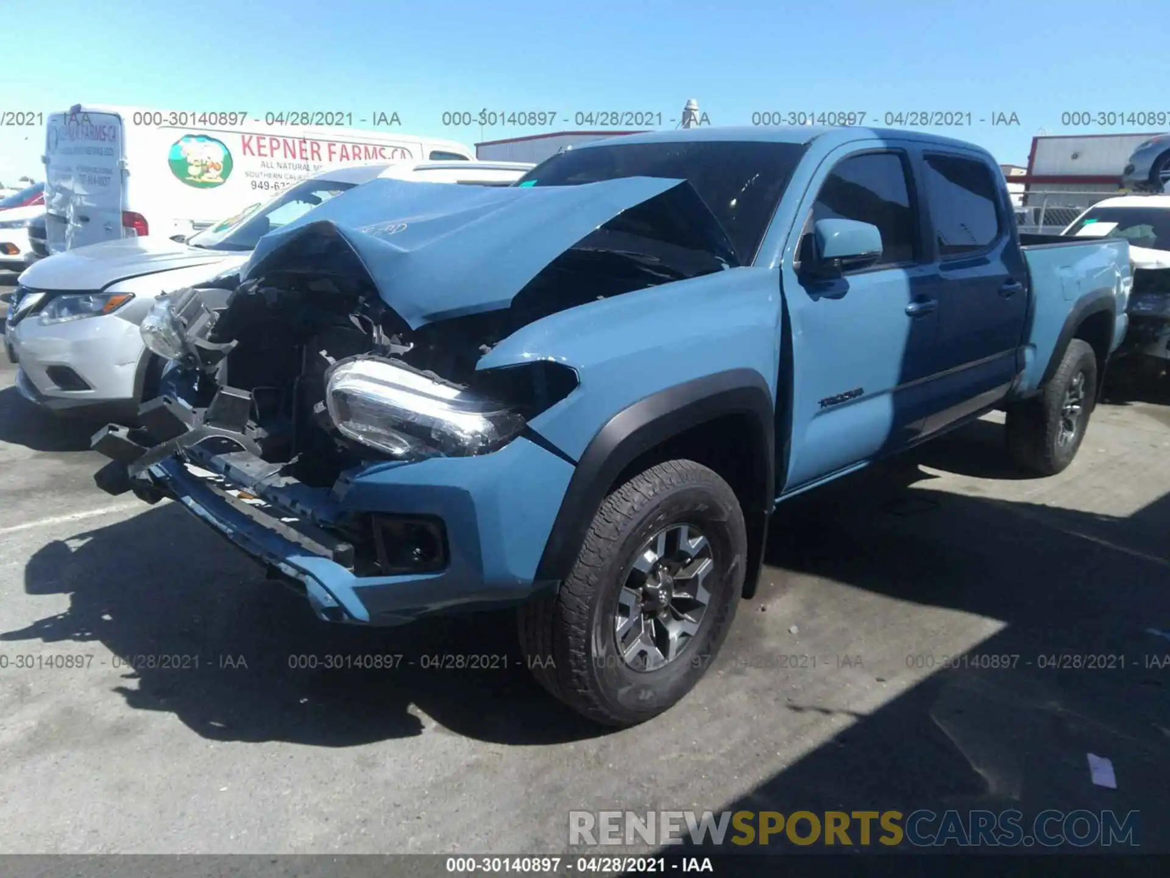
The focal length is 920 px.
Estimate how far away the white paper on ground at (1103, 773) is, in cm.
289.6
